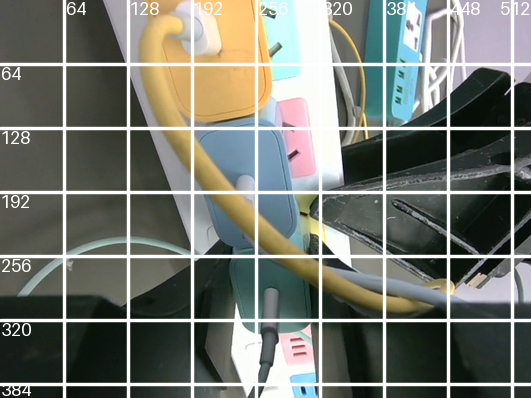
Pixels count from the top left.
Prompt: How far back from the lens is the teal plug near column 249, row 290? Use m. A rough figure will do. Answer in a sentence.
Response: The depth is 0.12 meters.

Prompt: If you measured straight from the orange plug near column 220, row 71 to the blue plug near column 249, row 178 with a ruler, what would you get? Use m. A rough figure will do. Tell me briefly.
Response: Somewhere around 0.03 meters.

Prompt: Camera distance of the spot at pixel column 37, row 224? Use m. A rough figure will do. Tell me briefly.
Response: 0.13 meters.

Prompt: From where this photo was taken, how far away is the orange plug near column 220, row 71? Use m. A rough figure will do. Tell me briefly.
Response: Around 0.09 meters.

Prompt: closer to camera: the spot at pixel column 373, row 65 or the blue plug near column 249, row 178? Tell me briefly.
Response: Looks like the blue plug near column 249, row 178.

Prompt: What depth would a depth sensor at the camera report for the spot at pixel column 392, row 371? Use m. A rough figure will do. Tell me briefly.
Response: Roughly 0.05 meters.

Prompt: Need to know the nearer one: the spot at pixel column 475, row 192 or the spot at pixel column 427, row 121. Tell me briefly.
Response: the spot at pixel column 475, row 192

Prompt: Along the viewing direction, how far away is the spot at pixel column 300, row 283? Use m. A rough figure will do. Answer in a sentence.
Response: That's 0.12 meters.

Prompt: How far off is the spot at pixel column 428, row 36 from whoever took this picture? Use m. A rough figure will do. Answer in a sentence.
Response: The spot at pixel column 428, row 36 sits about 0.32 meters away.

